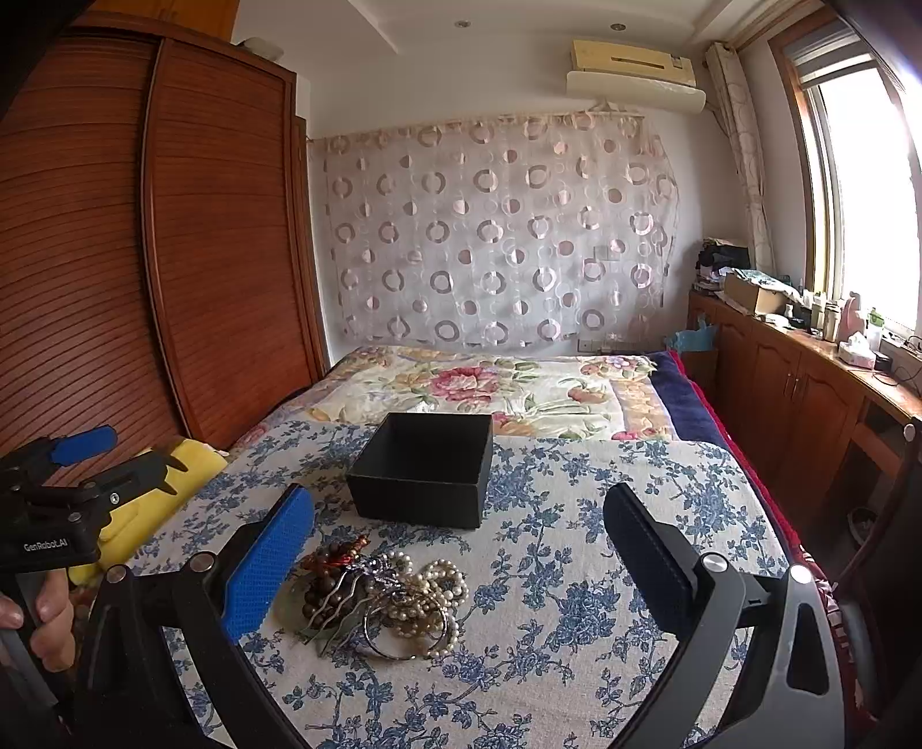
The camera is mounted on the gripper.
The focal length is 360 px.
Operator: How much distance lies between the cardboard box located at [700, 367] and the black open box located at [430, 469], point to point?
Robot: 176.1 cm
